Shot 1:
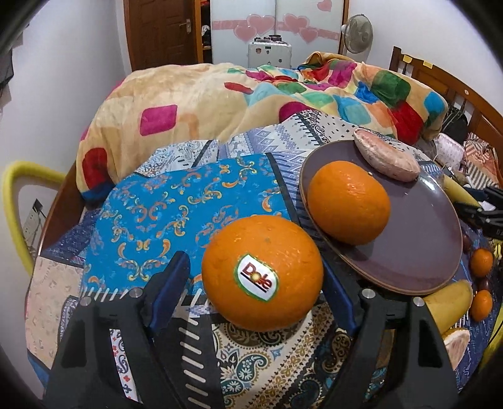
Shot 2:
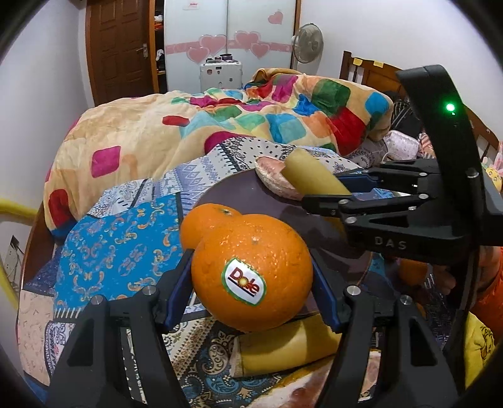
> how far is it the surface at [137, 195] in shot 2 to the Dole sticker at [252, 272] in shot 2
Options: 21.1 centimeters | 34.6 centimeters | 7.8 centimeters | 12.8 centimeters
34.6 centimeters
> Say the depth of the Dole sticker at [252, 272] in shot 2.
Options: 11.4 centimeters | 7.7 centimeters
7.7 centimeters
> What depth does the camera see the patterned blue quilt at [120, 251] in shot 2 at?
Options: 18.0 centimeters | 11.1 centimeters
18.0 centimeters
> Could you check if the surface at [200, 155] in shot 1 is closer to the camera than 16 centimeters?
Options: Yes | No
No
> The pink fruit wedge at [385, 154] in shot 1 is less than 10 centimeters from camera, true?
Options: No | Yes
No
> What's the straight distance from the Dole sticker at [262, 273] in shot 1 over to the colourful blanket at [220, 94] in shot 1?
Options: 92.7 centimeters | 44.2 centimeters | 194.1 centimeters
44.2 centimeters
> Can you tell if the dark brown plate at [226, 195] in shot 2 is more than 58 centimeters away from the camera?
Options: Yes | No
No
